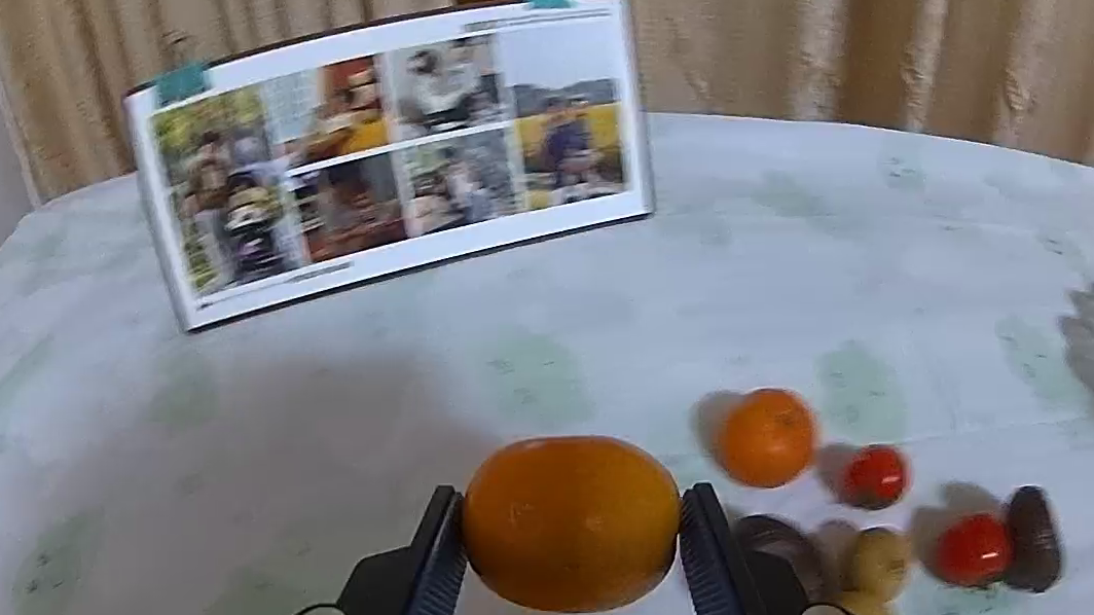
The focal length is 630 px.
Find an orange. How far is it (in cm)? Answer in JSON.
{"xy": [571, 521], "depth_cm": 10.2}
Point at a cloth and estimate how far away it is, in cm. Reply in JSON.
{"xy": [74, 479], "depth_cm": 23.5}
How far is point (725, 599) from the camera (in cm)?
8.5
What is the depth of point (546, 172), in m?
0.36
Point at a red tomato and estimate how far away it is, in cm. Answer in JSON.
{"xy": [971, 553], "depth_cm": 18.6}
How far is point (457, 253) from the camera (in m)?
0.36
